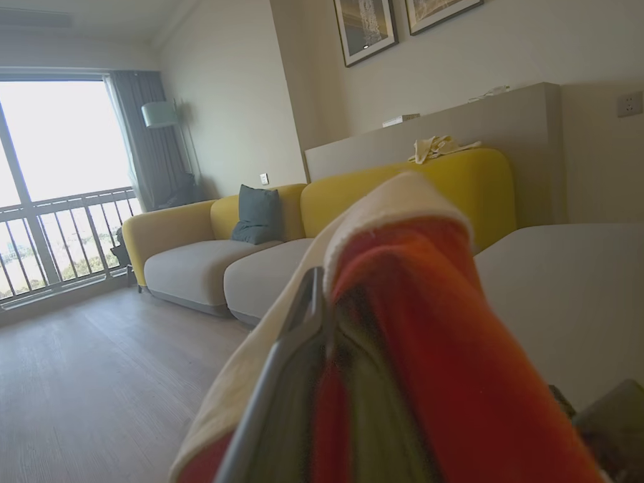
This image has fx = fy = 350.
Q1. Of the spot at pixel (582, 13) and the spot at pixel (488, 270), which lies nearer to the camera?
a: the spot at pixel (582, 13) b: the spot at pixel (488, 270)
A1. b

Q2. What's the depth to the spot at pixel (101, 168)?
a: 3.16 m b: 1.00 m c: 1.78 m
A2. a

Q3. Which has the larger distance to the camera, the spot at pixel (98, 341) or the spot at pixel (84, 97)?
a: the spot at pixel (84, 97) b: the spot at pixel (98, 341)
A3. a

